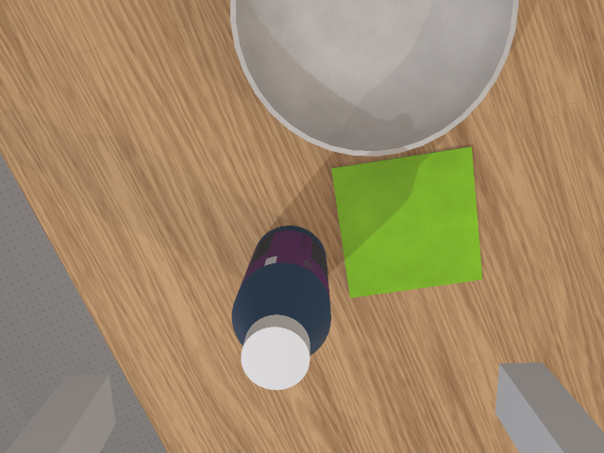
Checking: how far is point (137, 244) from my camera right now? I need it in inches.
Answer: 14.3 inches.
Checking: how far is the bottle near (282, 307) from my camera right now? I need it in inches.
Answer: 9.5 inches.
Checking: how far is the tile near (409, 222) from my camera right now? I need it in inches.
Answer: 13.9 inches.
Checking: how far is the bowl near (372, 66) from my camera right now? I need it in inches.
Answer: 12.9 inches.
